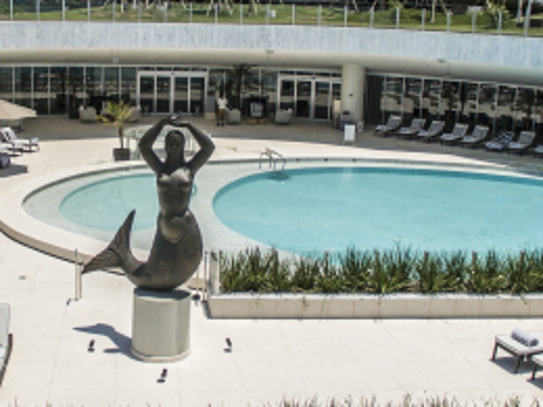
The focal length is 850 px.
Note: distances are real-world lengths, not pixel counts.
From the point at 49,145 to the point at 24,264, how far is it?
12483mm

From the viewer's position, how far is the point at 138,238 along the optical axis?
1732 cm

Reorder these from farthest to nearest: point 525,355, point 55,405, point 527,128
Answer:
point 527,128 > point 525,355 > point 55,405

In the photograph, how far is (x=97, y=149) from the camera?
26552mm

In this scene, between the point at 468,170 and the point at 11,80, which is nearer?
the point at 468,170

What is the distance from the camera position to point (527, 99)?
3096 cm

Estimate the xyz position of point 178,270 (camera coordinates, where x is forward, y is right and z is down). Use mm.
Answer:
(11277, -1244, 886)

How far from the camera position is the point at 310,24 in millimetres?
27998

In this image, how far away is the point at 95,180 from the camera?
74.1 ft

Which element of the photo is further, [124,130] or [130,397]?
[124,130]

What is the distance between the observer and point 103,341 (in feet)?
39.0

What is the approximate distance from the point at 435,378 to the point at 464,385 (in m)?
0.36

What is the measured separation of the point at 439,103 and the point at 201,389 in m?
24.0

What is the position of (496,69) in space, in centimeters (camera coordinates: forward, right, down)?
(2726, 687, -418)

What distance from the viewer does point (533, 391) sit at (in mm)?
11516

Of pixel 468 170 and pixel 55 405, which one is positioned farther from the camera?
pixel 468 170

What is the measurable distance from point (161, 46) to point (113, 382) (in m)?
18.4

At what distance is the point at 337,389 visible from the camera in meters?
11.0

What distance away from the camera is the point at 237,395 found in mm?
10600

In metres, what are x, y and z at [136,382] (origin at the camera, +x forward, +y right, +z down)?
(10.67, -1.70, 2.25)

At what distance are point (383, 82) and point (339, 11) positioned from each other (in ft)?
20.3

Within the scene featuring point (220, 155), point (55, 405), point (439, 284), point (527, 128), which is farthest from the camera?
point (527, 128)

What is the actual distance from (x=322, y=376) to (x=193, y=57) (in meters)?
19.6
